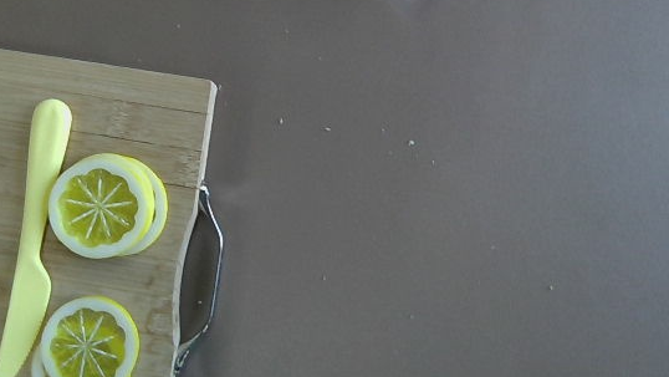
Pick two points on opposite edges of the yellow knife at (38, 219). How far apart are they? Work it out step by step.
Physical span ≈ 16.7 cm
Endpoints: (15, 376), (57, 100)
Span in pixels = √((57 - 15)² + (376 - 100)²) = 279 px
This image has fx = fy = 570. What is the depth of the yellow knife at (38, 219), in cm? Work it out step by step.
Depth = focal length · physical span / span in pixels = 570 · 16.7 / 279 = 34.1 cm
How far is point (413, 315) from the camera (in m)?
0.355
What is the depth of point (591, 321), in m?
0.351
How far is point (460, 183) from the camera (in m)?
0.353
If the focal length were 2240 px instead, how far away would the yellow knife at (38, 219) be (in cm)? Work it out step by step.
Depth = focal length · physical span / span in pixels = 2240 · 16.7 / 279 = 134.1 cm
